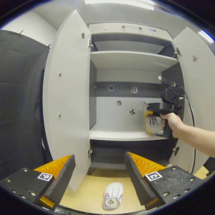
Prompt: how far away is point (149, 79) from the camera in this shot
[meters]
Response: The camera is 0.603 m from point (149, 79).

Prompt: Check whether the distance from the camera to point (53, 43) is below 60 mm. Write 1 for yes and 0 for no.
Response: 0

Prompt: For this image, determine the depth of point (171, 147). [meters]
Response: Looks like 0.413 m.

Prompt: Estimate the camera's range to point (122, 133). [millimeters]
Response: Point (122, 133) sits about 449 mm away.

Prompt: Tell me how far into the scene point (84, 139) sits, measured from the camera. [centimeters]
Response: Looks like 34.9 cm.

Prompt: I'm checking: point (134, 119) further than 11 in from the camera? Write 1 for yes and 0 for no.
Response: 1

